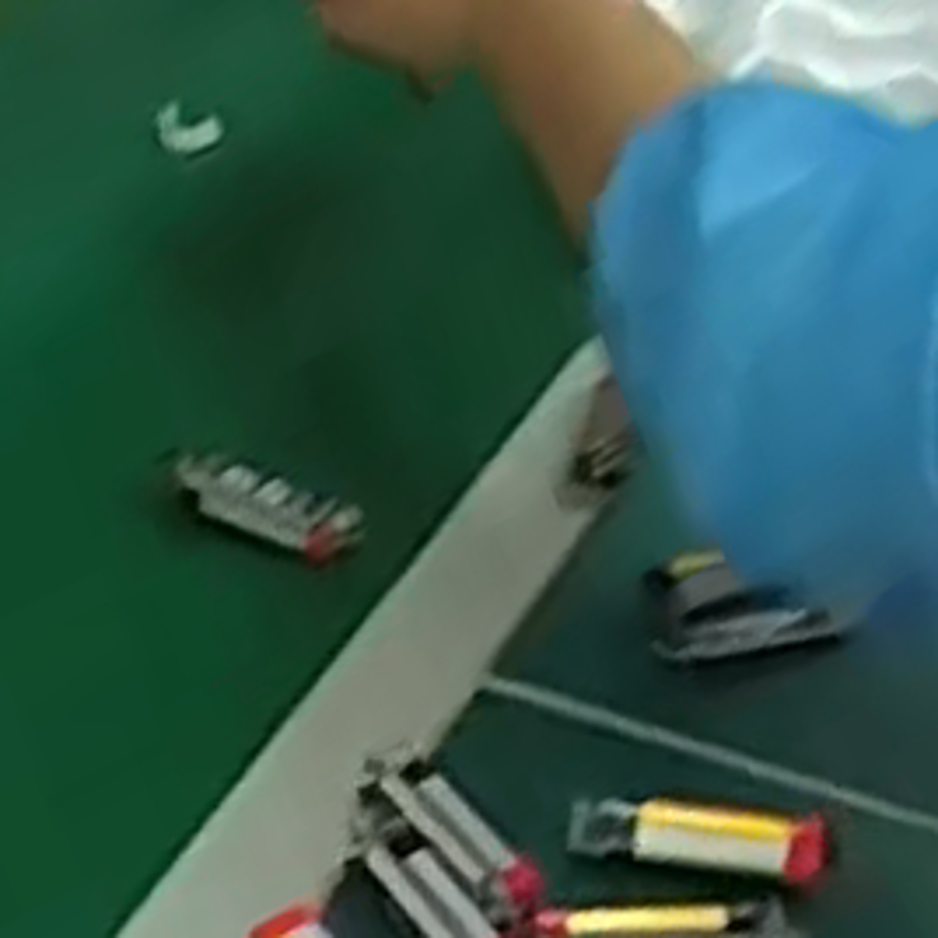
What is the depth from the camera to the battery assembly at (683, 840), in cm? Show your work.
Edges: (568, 829), (831, 855)
Physical span across the line of sight ≈ 7.0 cm
Span in the image = √((831 − 568)² + (855 − 829)²) = 264 px
Focal length ≈ 2450 px
Distance from the camera = focal length × physical span / span in the image = 2450 × 7.0 / 264 = 65.0 cm
